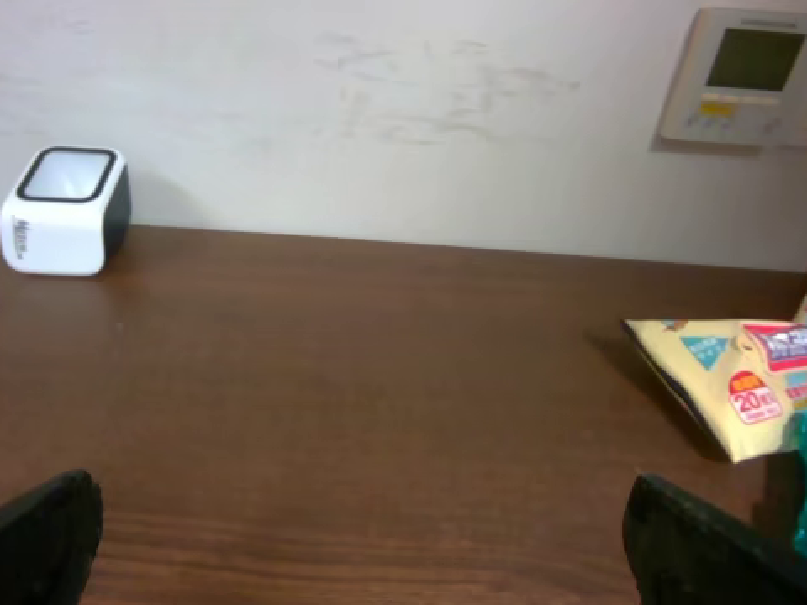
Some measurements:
Forward distance along the approach axis, fingertips to the snack packet at (x=743, y=368), in mm?
roughly 262 mm
How much do the fingers need to go left or right to get in line with the snack packet at (x=743, y=368), in mm?
272 mm right
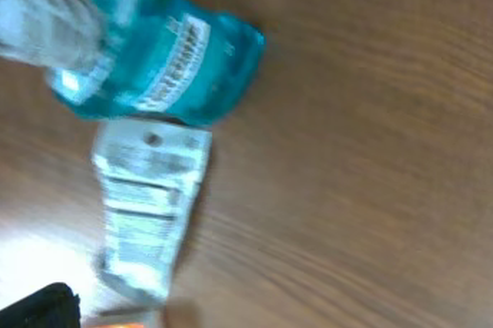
Forward distance along the approach axis, fingertips to the bottle, in mm?
roughly 142 mm
How much do the fingers need to go left or right to get in line with the bottle, in mm?
75 mm left
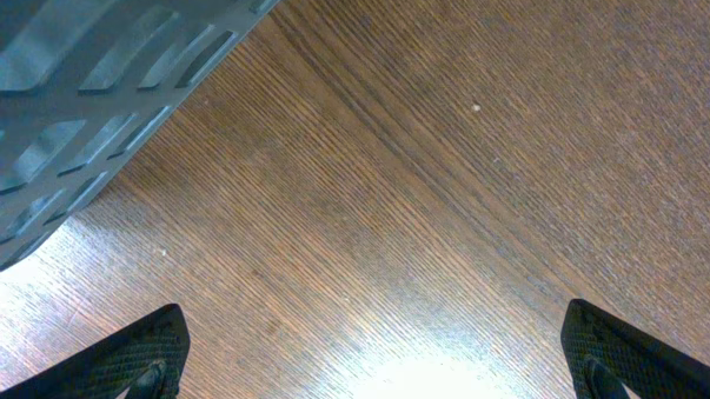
Forward distance along the approach axis, fingertips to the grey basket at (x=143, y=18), in mm?
roughly 23 mm
How much do the fingers need to go left or right to get in line with the grey basket, in mm?
52 mm left
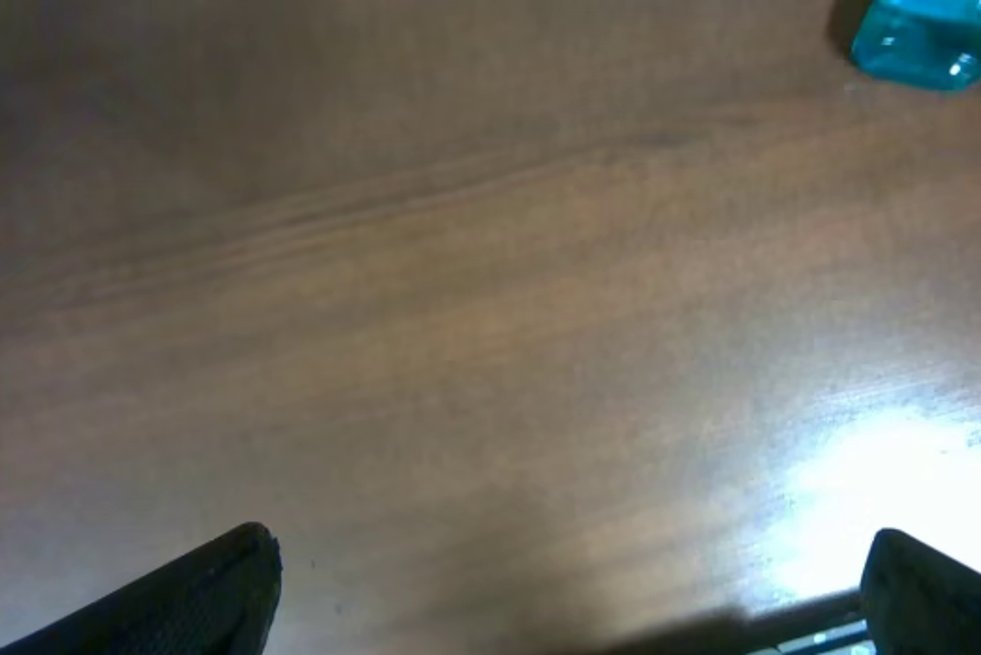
Forward distance along the approach axis, fingertips to the teal bottle, in mm?
roughly 342 mm
How much do the fingers need to go left or right to get in line with the teal bottle, in mm?
217 mm right
